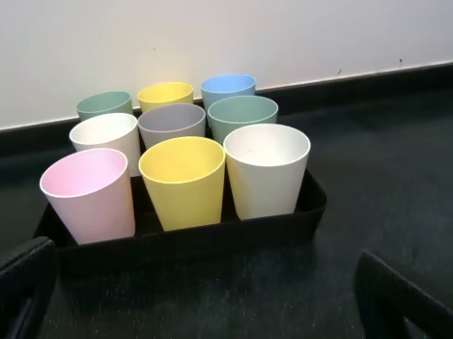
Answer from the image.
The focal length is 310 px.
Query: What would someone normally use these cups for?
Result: Holding drinks
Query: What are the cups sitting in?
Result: The cups are sitting in a black tray.
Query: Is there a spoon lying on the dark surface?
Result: No, there is no spoon on the dark surface.
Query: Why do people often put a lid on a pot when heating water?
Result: A lid keeps the heat in, so the water boils faster.
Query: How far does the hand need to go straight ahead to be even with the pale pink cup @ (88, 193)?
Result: 5.0 inches
